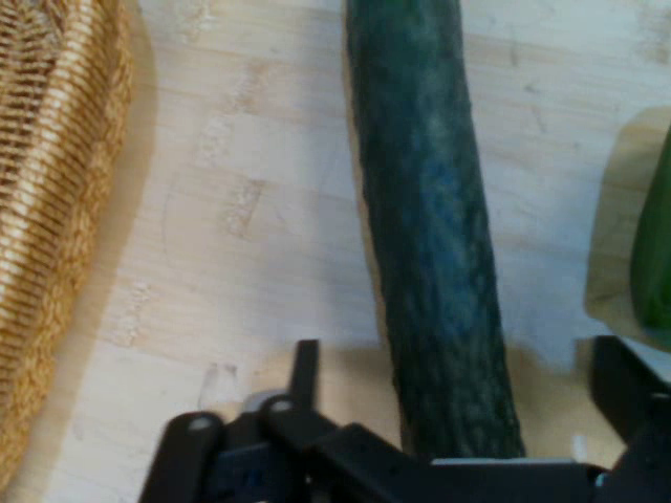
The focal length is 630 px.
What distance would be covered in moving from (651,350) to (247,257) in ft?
0.44

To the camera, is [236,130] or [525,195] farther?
[236,130]

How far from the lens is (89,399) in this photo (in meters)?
0.22

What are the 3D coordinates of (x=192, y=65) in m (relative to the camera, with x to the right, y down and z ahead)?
(-0.056, -0.073, 0.251)

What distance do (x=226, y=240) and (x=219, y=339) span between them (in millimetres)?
36

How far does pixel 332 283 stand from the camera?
0.22 metres

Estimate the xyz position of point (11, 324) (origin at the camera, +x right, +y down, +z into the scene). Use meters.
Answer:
(-0.079, 0.018, 0.156)

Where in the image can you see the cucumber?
(430,242)

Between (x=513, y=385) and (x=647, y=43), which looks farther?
(x=647, y=43)

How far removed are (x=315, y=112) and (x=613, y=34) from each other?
0.11 m

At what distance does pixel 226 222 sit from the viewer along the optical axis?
231 mm

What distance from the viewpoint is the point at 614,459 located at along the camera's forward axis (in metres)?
0.19

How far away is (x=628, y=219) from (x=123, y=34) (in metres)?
0.17

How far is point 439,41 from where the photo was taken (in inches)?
6.48

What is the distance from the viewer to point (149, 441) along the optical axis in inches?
8.40

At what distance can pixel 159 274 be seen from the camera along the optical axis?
229 millimetres

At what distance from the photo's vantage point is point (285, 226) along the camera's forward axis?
228 millimetres

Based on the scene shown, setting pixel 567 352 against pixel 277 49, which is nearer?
pixel 567 352
